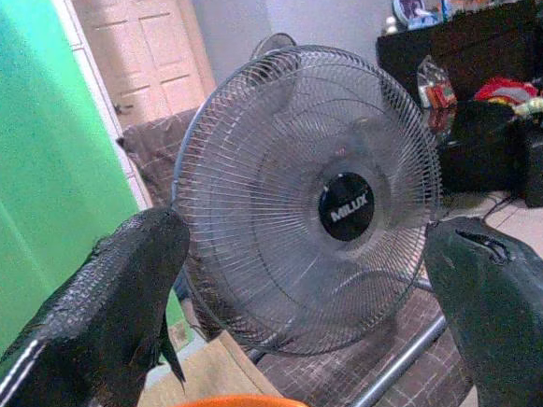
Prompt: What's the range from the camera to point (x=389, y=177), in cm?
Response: Depth: 51.6 cm.

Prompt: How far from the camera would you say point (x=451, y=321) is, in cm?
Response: I'd estimate 8.6 cm.

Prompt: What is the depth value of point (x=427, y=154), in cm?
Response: Roughly 52.3 cm from the viewpoint.

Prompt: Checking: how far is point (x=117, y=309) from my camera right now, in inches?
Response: Roughly 2.6 in from the viewpoint.

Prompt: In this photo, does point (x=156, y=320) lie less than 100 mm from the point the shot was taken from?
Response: Yes.

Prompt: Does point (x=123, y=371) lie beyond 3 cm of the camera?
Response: Yes.

